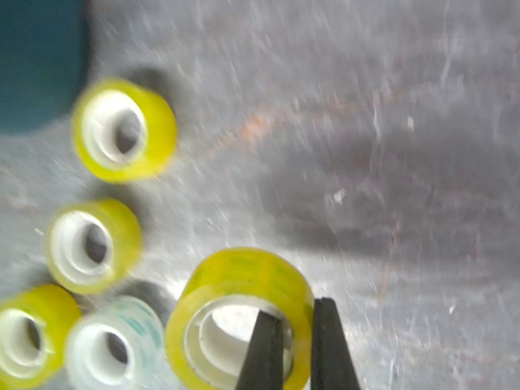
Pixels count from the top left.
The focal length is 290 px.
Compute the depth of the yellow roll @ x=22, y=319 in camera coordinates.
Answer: 17.1cm.
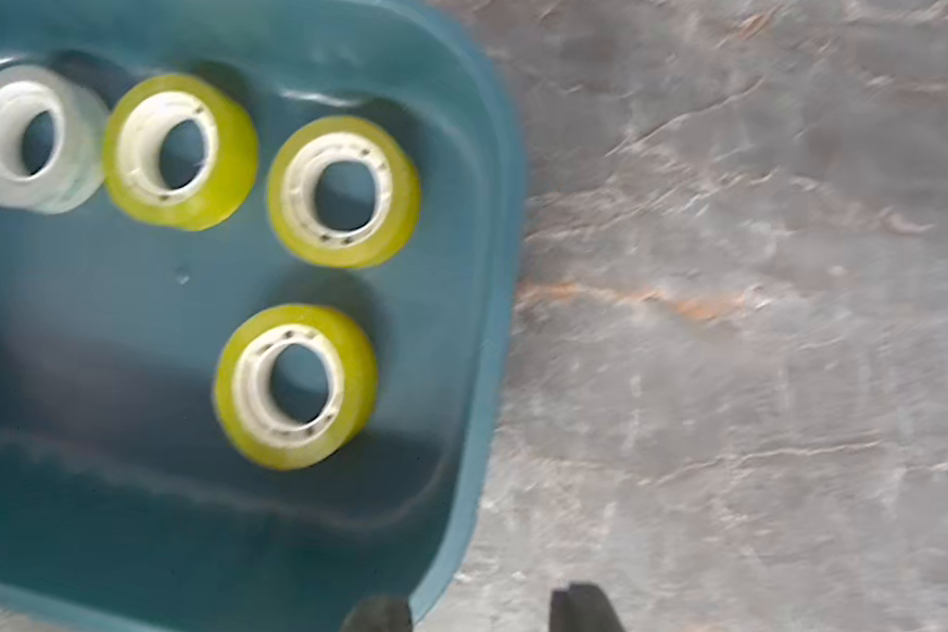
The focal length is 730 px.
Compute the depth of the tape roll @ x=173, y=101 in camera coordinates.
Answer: 25.1cm.
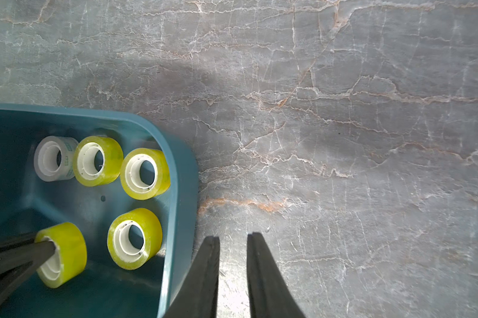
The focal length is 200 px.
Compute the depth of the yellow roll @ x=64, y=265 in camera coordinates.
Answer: 17.5cm.
